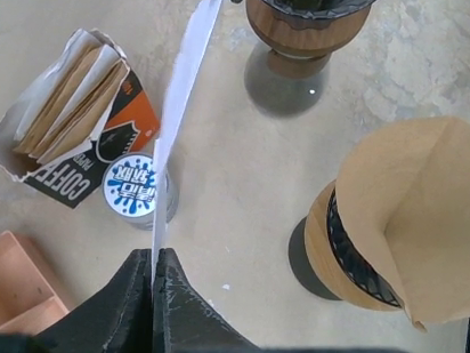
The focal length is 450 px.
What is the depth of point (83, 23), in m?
0.537
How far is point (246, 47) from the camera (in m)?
0.508
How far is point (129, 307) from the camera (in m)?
0.093
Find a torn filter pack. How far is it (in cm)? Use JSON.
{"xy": [84, 113], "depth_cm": 37.8}
